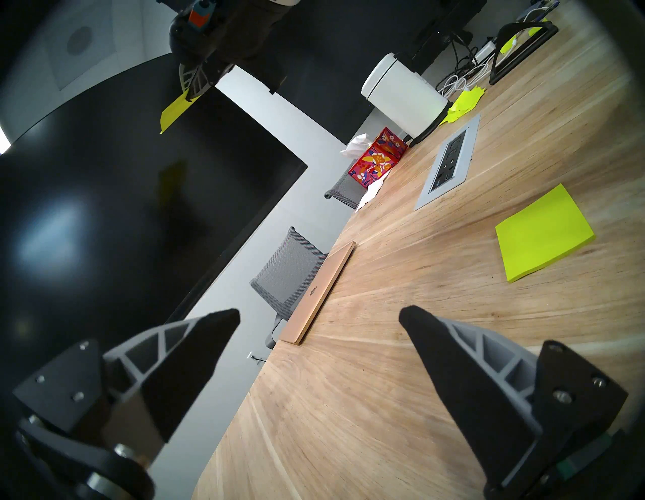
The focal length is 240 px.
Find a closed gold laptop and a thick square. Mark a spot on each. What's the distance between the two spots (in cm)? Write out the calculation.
Closed gold laptop: pixel (319, 296), depth ~ 59.4 cm
Thick square: pixel (543, 231), depth ~ 18.0 cm
Gap across the image ~ 23.0 cm
Depth gap = 59.4 - 18.0 = 41.4 cm
Distance = sqrt(gap across the image**2 + depth gap**2) = sqrt(23.0**2 + 41.4**2) = 47.4 cm
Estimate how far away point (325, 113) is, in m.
1.380
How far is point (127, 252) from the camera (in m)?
0.266
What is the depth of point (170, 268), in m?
0.286
